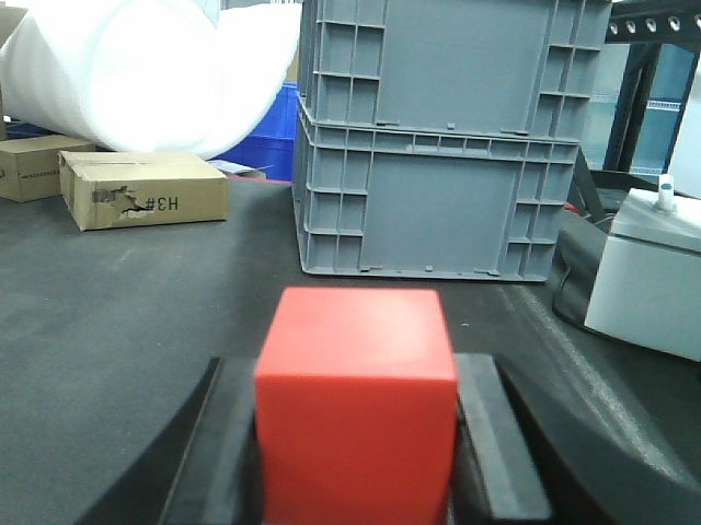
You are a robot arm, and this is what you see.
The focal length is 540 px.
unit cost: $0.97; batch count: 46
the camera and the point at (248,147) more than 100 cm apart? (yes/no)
yes
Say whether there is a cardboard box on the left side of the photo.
Yes, there is.
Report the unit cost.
$0.97
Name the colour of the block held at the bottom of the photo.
Red
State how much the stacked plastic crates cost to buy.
Can't tell from the photo.
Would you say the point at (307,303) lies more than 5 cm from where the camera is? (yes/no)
yes
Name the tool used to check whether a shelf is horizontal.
A spirit level
